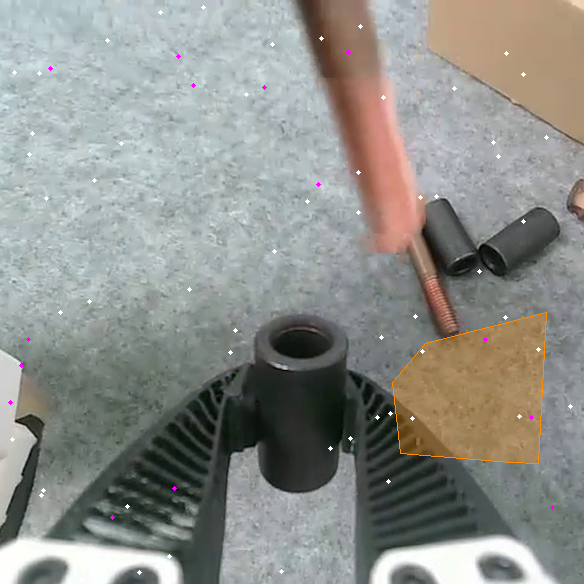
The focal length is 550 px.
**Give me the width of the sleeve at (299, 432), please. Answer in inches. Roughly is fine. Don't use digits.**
one inch

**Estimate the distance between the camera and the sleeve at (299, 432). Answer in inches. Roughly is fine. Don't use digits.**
five inches

